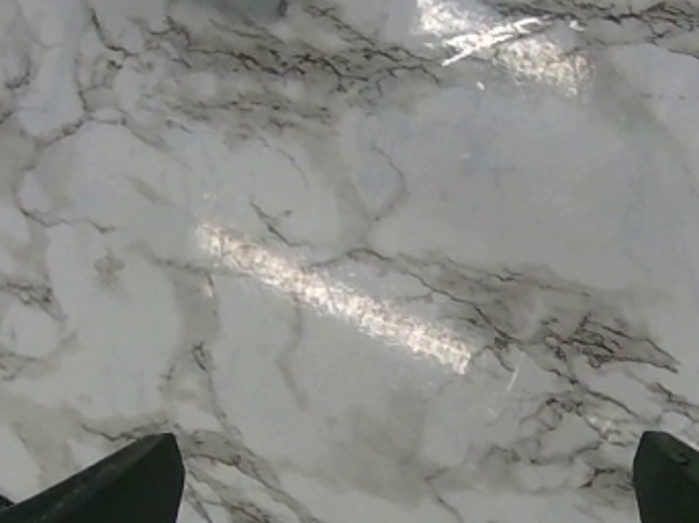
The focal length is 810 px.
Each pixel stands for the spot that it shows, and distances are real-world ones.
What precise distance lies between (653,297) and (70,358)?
271 mm

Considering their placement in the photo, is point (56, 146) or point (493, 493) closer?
point (493, 493)

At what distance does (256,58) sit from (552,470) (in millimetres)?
205

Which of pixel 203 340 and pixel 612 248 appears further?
pixel 203 340

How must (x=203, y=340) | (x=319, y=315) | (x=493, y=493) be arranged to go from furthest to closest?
(x=203, y=340) > (x=319, y=315) > (x=493, y=493)

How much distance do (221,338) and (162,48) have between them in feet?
0.413

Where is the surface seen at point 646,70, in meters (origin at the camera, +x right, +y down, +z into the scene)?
(0.104, -0.067, 0.280)

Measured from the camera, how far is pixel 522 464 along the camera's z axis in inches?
12.15

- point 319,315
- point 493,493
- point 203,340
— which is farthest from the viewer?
point 203,340

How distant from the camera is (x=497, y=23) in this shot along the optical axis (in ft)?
0.987

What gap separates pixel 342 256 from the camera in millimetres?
334

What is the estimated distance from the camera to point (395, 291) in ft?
1.068

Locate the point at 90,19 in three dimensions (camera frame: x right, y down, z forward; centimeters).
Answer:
(-11.1, -10.4, 37.5)

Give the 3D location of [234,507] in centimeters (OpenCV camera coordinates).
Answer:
(-5.3, 11.3, 36.7)

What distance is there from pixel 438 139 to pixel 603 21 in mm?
73

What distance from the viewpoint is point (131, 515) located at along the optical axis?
128 millimetres

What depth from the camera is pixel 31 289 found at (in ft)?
1.323

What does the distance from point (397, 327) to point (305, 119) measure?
92 millimetres

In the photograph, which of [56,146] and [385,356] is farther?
[56,146]

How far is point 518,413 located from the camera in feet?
1.010

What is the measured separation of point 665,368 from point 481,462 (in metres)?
0.082

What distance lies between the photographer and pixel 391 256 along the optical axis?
0.325 m

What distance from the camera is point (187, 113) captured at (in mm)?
359
